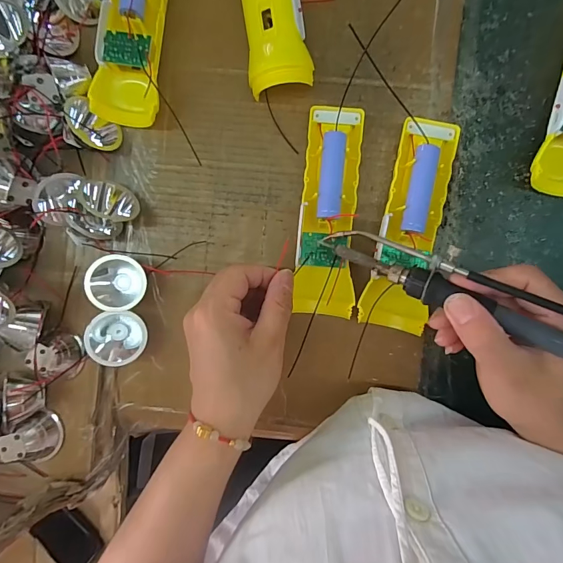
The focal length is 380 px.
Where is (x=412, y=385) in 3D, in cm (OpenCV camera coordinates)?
(11.0, 8.7, 31.4)

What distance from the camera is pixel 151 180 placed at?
1.027 feet

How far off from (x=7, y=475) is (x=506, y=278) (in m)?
0.397

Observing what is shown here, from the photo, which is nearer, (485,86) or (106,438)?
(485,86)

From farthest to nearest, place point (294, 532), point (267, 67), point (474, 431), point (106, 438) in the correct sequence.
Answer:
point (106, 438), point (267, 67), point (474, 431), point (294, 532)

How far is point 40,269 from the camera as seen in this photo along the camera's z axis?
31.6cm

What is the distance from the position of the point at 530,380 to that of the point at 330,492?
0.430 feet

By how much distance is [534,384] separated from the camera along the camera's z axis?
0.685 ft

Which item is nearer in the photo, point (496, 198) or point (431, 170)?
point (431, 170)

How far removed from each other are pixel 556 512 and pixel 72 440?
1.102ft

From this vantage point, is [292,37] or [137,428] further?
[137,428]

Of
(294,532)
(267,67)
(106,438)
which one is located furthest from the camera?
(106,438)

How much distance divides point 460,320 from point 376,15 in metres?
0.235

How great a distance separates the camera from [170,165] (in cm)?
31.1

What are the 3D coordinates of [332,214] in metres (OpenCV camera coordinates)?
(0.038, -0.050, 0.275)

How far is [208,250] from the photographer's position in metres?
0.316

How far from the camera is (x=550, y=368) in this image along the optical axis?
207 mm

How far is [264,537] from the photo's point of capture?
0.710 feet

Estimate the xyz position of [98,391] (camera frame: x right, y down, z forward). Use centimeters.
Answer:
(-15.1, 9.1, 32.4)

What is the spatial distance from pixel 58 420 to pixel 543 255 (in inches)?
16.42

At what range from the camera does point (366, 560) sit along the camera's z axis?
0.185 m

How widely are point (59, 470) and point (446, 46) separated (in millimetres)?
455

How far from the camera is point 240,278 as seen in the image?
10.00 inches
